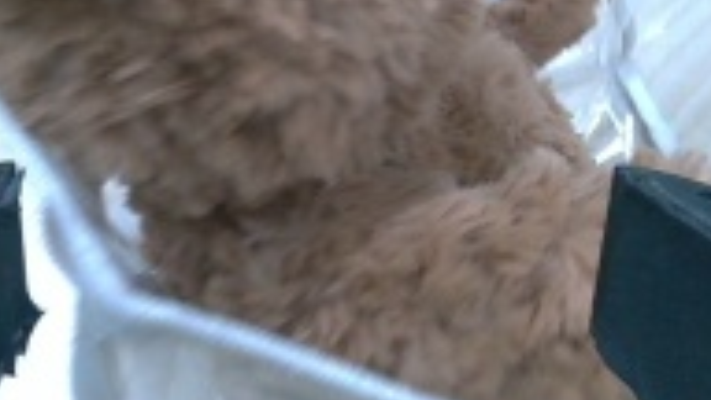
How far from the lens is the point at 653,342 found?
97 mm

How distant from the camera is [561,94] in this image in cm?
39.4

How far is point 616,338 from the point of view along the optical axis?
10.4cm

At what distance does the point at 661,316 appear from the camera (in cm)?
9.6

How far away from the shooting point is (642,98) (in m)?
0.394

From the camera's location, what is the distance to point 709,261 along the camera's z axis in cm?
8.7
